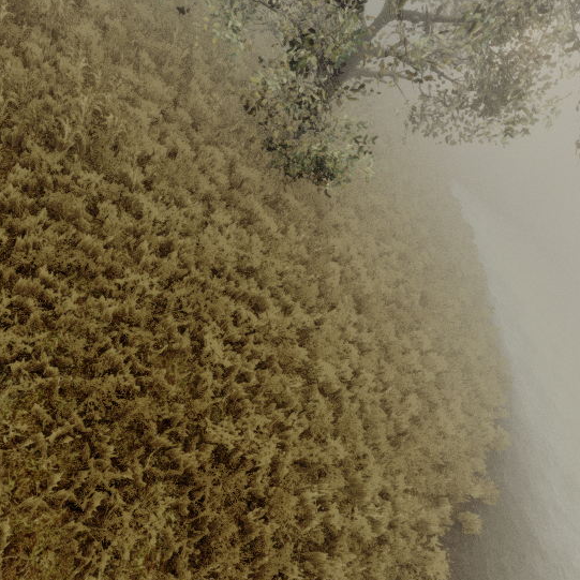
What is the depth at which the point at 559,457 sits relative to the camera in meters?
15.4

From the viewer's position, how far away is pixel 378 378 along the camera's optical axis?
8.75m

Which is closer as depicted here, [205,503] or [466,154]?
[205,503]

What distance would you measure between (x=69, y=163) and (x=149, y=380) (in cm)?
398

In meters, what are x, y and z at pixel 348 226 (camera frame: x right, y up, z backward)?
(1.94, 2.09, -11.68)

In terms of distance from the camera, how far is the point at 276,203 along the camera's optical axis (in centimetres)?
983

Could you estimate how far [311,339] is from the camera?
719cm

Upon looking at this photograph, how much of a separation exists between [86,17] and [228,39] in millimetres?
3117

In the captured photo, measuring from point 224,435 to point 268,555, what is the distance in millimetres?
1678

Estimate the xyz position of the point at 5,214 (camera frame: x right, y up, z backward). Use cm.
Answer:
(-389, 102, -453)

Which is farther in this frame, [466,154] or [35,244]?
[466,154]

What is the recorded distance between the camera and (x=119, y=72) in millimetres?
7782

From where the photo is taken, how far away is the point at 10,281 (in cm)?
429

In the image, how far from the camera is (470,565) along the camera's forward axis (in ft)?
24.9

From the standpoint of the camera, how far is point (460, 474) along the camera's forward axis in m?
8.61

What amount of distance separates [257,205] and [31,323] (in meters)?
5.36

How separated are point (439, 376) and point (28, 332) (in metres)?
10.4

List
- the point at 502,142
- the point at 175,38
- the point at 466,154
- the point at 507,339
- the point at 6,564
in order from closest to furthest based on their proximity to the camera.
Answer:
the point at 6,564 < the point at 502,142 < the point at 175,38 < the point at 507,339 < the point at 466,154

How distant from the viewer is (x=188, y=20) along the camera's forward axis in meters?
11.3

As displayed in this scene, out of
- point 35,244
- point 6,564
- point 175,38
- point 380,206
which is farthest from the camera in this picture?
point 380,206

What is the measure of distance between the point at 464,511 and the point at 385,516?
372 centimetres

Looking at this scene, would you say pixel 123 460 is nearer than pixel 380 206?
Yes
